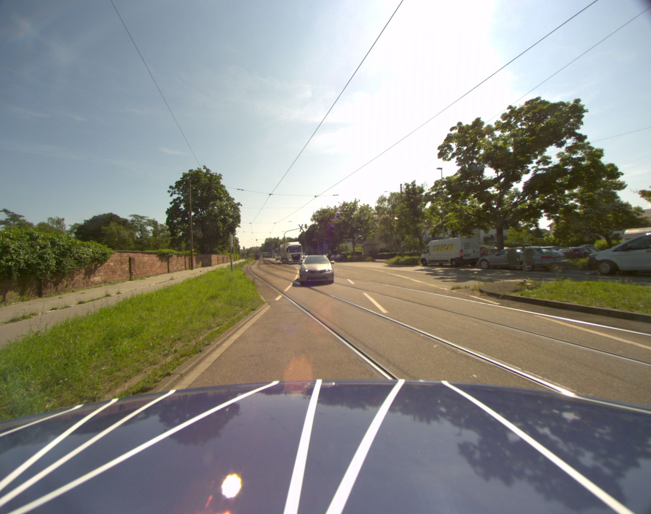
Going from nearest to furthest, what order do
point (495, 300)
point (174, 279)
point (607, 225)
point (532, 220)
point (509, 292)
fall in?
point (495, 300) < point (509, 292) < point (174, 279) < point (532, 220) < point (607, 225)

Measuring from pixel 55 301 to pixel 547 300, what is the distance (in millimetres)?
16734

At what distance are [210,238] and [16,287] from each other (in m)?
29.5

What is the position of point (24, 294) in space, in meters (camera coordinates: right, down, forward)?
(-11.36, 1.41, 8.93)

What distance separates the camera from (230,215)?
134 ft

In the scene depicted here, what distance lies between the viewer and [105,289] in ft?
42.0

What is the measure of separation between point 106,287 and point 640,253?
2628cm

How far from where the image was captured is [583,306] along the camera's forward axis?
18.6 ft

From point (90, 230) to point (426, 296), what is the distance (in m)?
95.3

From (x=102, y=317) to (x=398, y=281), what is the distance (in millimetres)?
11773

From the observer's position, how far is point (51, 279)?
1023 centimetres

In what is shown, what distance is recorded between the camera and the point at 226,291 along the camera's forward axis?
402 inches

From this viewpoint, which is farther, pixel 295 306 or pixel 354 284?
pixel 354 284

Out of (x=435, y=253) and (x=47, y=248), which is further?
(x=435, y=253)

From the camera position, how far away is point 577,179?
634 inches

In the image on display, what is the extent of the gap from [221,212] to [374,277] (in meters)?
30.3

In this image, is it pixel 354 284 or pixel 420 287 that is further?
pixel 354 284

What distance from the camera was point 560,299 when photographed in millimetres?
6320

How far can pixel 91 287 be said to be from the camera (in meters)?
12.6

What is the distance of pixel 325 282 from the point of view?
44.3ft

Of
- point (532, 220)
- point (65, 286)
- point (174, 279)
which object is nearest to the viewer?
point (65, 286)

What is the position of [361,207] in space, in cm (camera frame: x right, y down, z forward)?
(691, -960, 4766)

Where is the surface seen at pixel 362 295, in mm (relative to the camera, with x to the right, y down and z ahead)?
(1379, 1454, 9268)
